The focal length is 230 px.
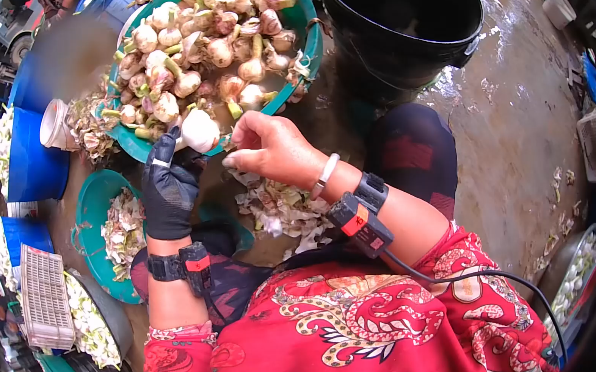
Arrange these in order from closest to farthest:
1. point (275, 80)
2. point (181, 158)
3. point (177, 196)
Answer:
1. point (177, 196)
2. point (181, 158)
3. point (275, 80)

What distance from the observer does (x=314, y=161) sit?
0.808 ft

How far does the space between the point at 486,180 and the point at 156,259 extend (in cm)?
93.9

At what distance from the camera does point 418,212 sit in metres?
0.239

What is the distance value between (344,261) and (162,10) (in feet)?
2.058

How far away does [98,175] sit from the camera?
698 millimetres

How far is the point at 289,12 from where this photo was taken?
38.4 cm

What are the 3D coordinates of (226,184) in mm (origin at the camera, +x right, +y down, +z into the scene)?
(-241, -2, 765)

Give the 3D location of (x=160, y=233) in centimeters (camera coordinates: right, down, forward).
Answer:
(-17.4, 6.6, 25.9)

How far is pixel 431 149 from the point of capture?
10.10 inches

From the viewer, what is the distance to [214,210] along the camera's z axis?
76.2 cm

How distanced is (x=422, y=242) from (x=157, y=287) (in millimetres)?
332

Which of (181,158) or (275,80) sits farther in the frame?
(275,80)

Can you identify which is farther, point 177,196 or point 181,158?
point 181,158

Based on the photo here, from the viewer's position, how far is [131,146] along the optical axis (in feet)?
1.333

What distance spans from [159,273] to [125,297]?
78.2cm

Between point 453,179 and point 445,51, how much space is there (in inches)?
9.00

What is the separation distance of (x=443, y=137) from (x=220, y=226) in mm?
539

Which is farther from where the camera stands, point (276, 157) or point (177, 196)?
point (177, 196)

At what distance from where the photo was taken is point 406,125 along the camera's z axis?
0.898 ft

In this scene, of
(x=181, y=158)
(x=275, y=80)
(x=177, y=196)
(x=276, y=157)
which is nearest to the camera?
(x=276, y=157)

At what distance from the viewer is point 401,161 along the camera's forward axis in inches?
10.88

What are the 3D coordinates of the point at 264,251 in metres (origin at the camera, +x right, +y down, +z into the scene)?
(-0.111, 0.226, 0.766)
